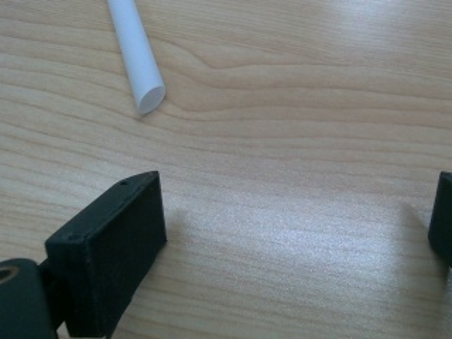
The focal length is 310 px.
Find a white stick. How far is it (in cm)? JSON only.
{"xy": [146, 81], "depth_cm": 11.8}
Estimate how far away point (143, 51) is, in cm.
12.6
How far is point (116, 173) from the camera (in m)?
0.111
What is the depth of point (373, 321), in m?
0.089
